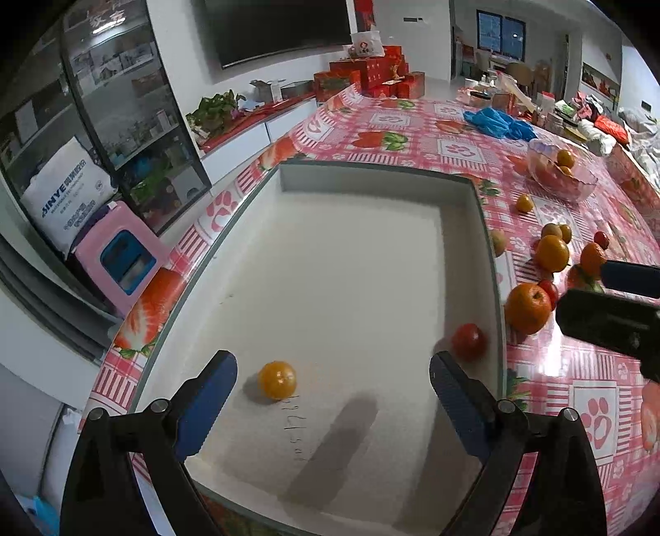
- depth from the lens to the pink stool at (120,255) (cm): 77.4
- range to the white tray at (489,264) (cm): 15.7
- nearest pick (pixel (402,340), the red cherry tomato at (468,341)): red cherry tomato at (468,341)
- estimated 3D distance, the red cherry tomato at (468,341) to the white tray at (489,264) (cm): 6.1
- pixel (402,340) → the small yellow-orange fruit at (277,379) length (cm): 8.4
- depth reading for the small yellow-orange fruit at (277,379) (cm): 13.3
